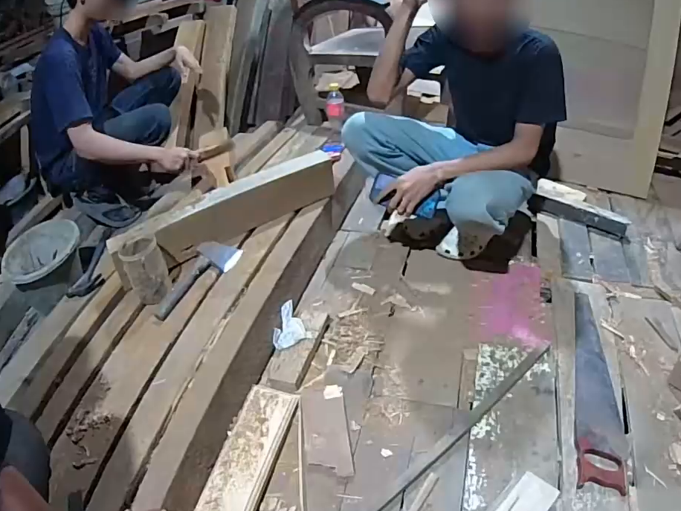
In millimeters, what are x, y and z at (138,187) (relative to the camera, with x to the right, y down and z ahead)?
(-883, -290, 1823)

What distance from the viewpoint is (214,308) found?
1.004m

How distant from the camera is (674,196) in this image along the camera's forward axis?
1410mm

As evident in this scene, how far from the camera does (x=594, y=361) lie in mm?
896

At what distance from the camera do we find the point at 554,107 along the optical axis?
0.982 metres

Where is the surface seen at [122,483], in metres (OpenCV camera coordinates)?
(-0.415, 0.390, 0.681)

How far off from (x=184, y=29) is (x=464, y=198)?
1478mm

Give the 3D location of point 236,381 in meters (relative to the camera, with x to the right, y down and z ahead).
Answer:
(-0.220, 0.251, 0.898)

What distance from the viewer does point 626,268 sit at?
1139mm

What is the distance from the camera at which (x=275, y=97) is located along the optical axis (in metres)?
1.973

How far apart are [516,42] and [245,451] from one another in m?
1.058

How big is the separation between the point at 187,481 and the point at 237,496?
0.313 ft

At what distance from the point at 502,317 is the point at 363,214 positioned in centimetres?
58.8

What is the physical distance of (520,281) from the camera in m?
1.135

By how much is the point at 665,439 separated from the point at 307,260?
950 millimetres

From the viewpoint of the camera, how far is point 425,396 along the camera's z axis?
90.8cm

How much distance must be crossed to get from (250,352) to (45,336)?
25.37 inches

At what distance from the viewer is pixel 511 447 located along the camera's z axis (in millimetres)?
778
